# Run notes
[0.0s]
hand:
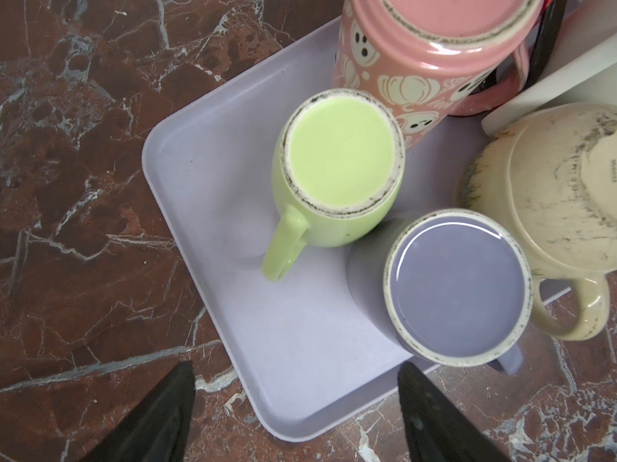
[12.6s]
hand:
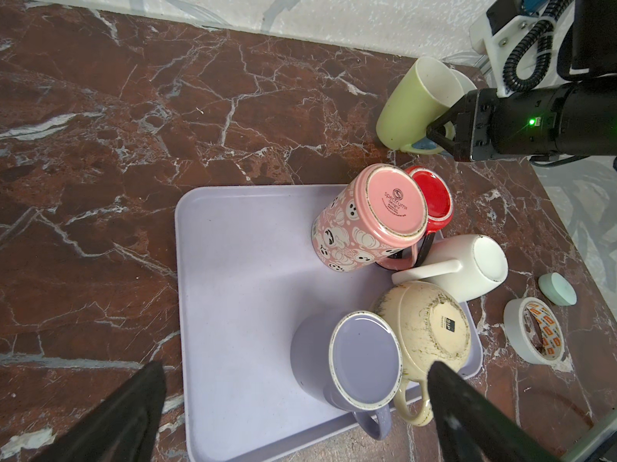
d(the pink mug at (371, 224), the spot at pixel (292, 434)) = 0.213 metres.
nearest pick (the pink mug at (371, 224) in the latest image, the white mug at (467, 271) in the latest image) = The pink mug.
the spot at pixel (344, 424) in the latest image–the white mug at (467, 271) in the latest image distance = 0.206 metres.
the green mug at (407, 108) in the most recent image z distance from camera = 0.359 metres.
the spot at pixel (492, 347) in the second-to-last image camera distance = 0.131 metres.
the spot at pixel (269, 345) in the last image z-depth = 0.283 metres.
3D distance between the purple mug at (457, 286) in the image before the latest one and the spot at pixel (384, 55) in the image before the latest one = 0.110 metres.
